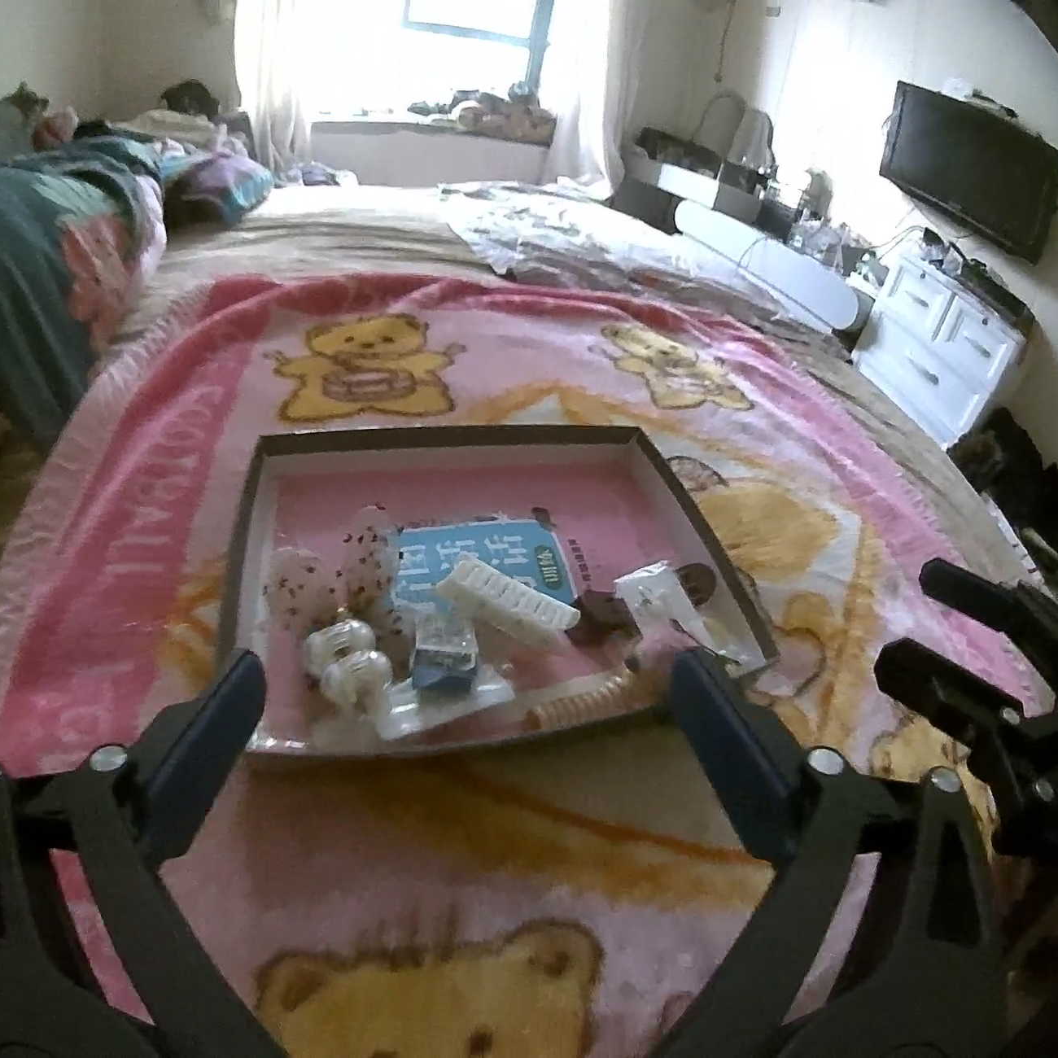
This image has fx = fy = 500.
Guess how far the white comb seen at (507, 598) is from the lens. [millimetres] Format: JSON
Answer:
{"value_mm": 259}
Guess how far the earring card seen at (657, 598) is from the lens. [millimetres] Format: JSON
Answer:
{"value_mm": 279}
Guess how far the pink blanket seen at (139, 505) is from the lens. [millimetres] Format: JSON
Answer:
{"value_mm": 324}
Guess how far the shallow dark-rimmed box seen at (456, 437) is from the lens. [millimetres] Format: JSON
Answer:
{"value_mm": 372}
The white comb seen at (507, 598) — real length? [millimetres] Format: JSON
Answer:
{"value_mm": 68}
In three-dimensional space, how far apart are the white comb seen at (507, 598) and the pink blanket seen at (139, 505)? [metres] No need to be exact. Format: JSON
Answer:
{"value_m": 0.28}
